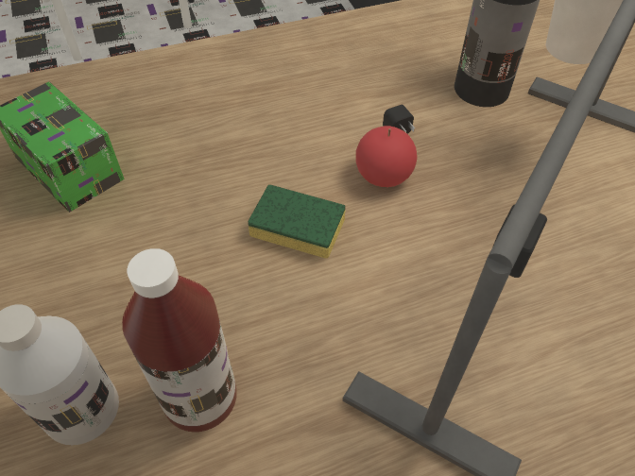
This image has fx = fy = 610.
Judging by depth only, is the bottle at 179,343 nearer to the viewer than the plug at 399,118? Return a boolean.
True
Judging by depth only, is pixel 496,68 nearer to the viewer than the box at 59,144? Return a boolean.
False
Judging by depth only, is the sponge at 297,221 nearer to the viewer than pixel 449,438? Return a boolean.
False
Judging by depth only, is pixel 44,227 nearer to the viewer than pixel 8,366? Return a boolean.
False
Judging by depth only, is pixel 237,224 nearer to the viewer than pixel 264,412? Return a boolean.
False
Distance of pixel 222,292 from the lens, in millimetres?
629
